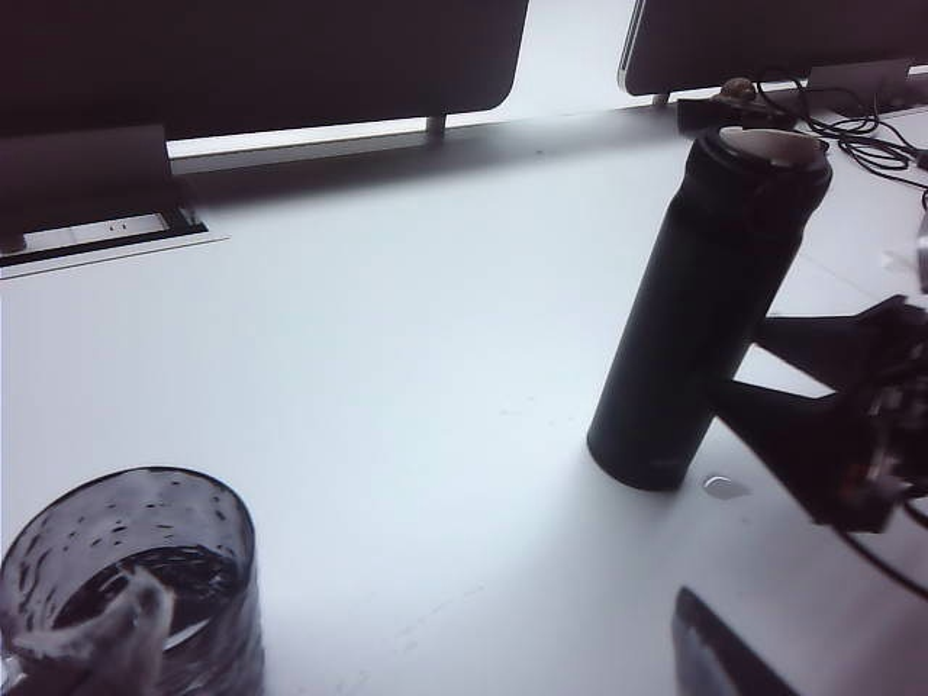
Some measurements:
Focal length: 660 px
1. How much does the wrist need to advance for the fingertips to be even with the thermos @ (711, 305)? Report lengths in meters.
That'd be 0.232 m.
2. What's the left-right separation from the fingertips to the thermos @ (711, 305)? Report lengths in meters.
About 0.123 m to the right, I think.
3. How far ahead along the tool axis is the cup @ (132, 582) from the TCP? Report lengths in meters.
0.115 m ahead.
